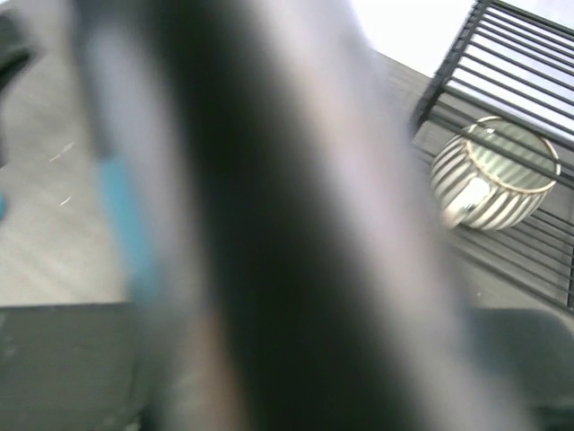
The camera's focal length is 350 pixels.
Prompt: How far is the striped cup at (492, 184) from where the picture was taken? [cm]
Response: roughly 29.0 centimetres

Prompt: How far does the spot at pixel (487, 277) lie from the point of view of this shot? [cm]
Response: roughly 34.7 centimetres

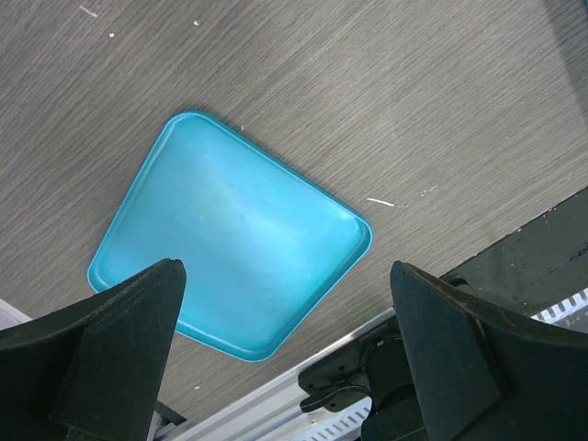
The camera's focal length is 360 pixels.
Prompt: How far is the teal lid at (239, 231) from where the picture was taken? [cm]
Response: roughly 30.1 centimetres

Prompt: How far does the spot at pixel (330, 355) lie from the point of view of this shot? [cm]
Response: roughly 37.1 centimetres

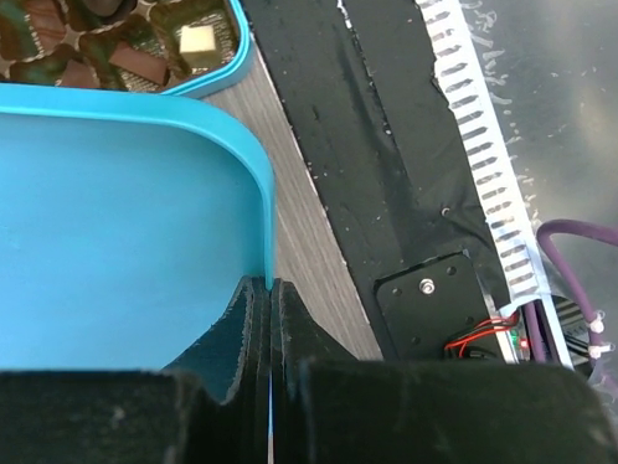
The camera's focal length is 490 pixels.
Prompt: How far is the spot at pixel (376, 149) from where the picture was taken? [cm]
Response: roughly 32.8 centimetres

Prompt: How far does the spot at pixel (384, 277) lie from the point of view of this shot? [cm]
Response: roughly 34.8 centimetres

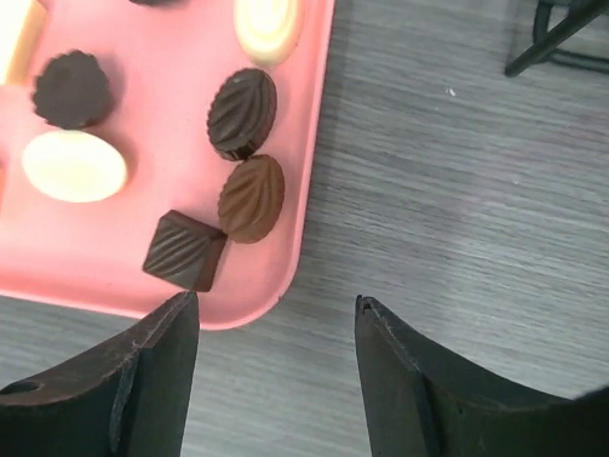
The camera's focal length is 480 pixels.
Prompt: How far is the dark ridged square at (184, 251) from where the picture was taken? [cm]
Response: roughly 18.0 centimetres

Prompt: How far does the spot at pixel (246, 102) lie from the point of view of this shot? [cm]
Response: roughly 17.4 centimetres

